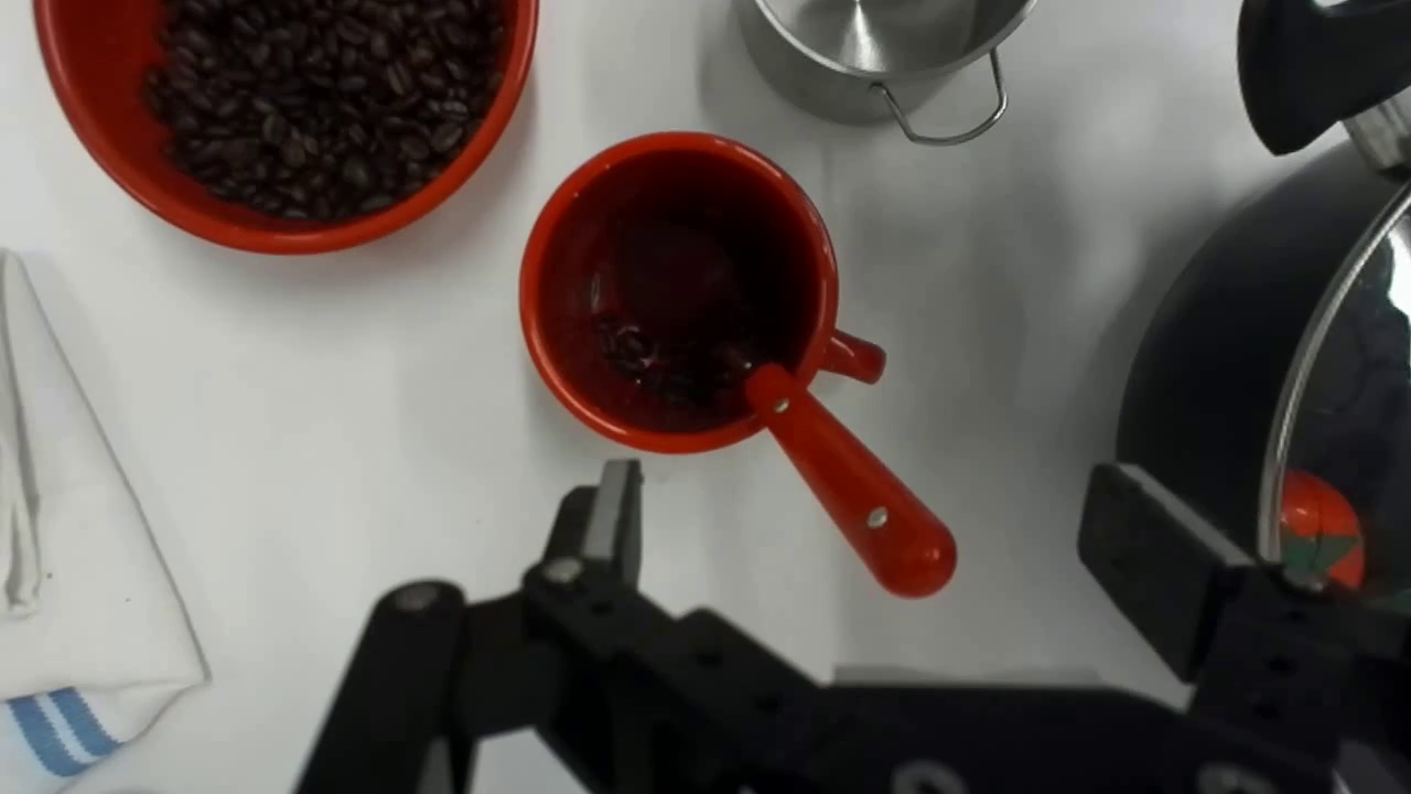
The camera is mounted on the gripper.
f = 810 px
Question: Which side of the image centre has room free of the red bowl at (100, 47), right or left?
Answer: right

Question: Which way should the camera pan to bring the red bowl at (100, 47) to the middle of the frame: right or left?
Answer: left

